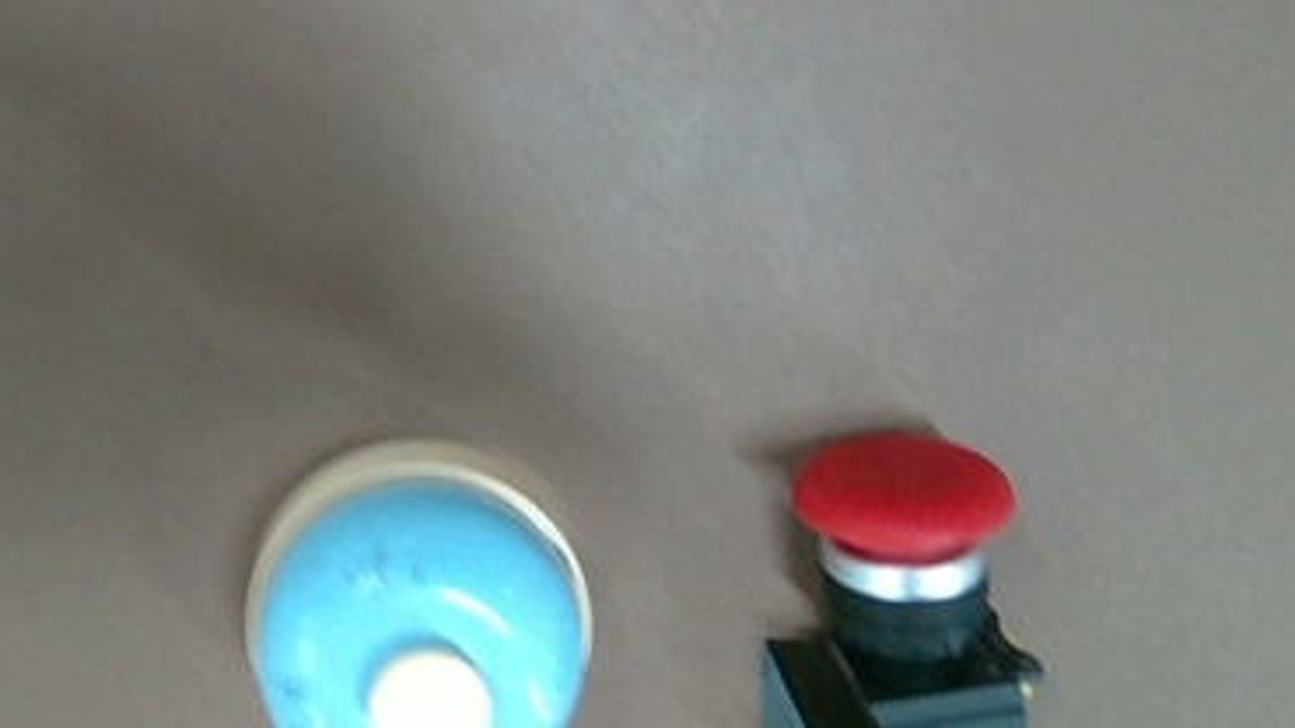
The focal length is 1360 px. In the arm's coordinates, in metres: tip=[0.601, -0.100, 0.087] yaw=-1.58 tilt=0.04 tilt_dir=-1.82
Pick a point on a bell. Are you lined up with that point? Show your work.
Bell: at (418, 631)
Where the gripper would land: (368, 427)
Error right in the picture ≈ 0.008 m
Error up in the picture ≈ -0.025 m
Picture right, in the arm's axes = (cos(yaw), sin(yaw)) = (cos(-1.58), sin(-1.58)) = (-0.009, -1.000)
Picture up, in the arm's axes = (-sin(yaw), cos(yaw)) = (1.000, -0.009)
Move = error right × picture right + error up × picture up = 0.008 × (-0.009, -1.000) + (-0.025) × (1.000, -0.009) = (-0.025, -0.008) m
Target = tip + move = (0.601, -0.100) + (-0.025, -0.008) = (0.576, -0.108) m
Distance to move = √((-0.025)² + (-0.008)²) = 0.026 m
Lined up (within 0.02 m)? 0.026 ≥ 0.02, so no
